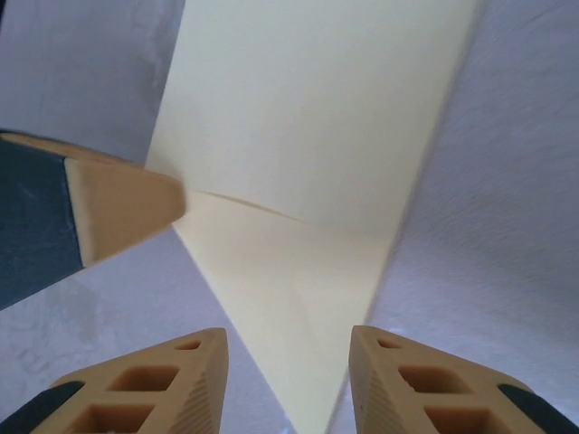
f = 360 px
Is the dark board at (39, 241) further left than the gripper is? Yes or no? Yes.
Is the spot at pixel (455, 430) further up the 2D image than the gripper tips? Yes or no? No.
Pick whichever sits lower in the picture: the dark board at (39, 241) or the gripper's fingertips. The gripper's fingertips are lower in the picture.
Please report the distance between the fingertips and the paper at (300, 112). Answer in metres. About 0.092 m straight-line.
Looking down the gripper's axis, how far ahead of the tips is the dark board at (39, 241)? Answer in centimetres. Around 2.7 cm forward.
